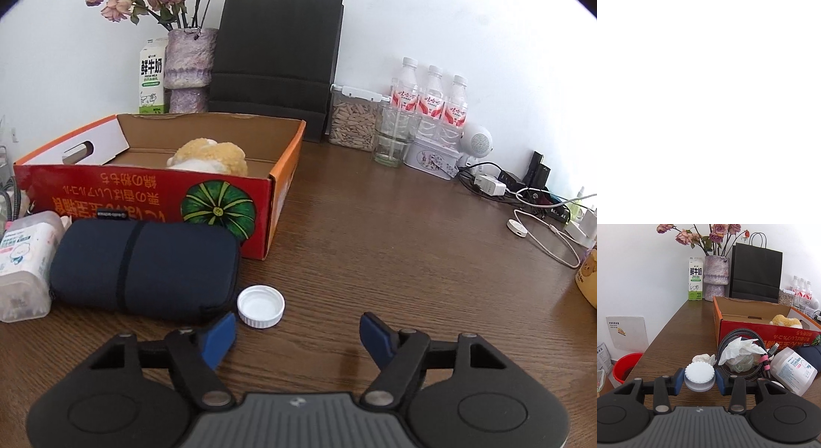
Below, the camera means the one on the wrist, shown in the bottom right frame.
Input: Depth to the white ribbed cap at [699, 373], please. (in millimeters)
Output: ~132 mm
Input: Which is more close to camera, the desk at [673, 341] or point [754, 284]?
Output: the desk at [673, 341]
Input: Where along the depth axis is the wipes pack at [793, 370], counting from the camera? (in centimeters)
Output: ~16.8 cm
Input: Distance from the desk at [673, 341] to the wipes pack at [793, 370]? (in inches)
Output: ~10.2 in
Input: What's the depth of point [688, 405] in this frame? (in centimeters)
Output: ~15.7 cm
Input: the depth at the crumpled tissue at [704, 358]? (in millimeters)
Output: ~217 mm
